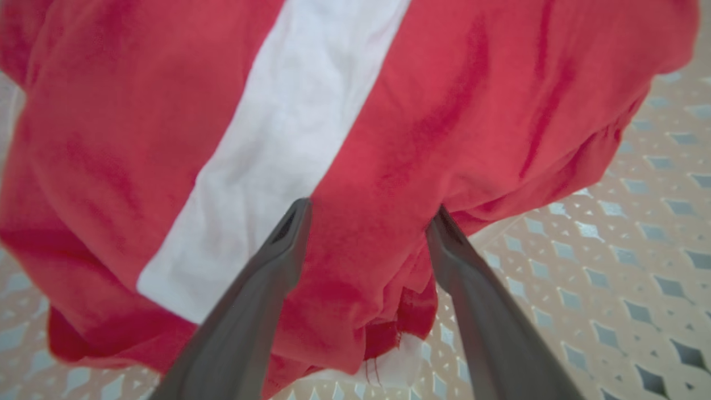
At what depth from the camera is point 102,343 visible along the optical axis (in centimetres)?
10.8

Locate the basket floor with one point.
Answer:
(648, 223)

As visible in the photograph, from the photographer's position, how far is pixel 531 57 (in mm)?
81

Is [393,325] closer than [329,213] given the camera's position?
No

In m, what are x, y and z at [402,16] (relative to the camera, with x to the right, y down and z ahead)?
(0.015, -0.057, 0.083)

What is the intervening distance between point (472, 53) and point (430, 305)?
12.3 cm

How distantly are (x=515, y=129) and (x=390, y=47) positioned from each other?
0.047 meters

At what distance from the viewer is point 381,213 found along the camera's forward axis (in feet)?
0.335

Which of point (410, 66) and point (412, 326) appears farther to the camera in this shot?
point (412, 326)

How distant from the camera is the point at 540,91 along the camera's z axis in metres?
0.082

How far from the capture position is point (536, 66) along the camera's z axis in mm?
80

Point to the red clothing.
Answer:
(448, 109)

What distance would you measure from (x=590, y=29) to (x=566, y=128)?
0.029m

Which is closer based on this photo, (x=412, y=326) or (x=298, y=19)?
(x=298, y=19)

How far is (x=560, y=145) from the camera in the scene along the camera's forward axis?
8.6 cm

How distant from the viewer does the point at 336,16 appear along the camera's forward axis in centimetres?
8.4

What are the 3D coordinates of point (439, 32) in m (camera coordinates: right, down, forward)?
(0.026, -0.052, 0.085)

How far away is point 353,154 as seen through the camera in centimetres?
9.8

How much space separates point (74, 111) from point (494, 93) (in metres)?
0.132
